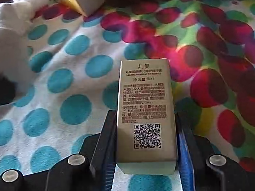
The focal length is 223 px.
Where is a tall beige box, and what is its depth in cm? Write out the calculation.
Position in the image: (145, 105)
Edges: (117, 118), (174, 116)
Apparent size = sqrt((174 - 117)**2 + (118 - 116)**2) = 57 px
Real size ~ 2.8 cm
Depth = focal length * real size / apparent size = 223 * 2.8 / 57 = 11.0 cm
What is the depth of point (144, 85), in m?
0.118
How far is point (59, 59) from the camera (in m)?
0.189
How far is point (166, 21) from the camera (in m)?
0.201
